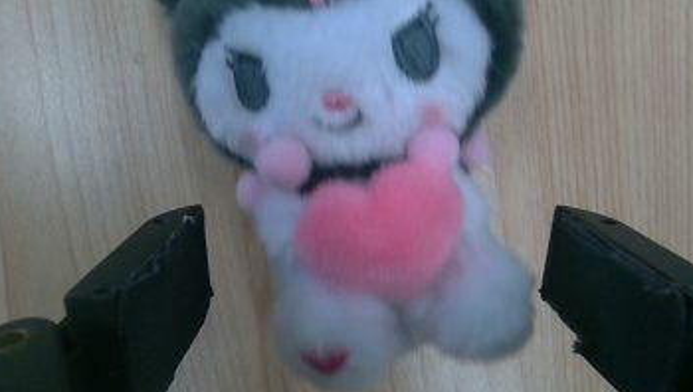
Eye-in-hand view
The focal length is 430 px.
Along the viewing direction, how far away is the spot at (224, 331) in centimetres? Approx. 12.4 centimeters.
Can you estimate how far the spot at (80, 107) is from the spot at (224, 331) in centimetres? Approx. 7.6 centimeters.
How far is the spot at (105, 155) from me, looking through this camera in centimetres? Approx. 12.0 centimeters.
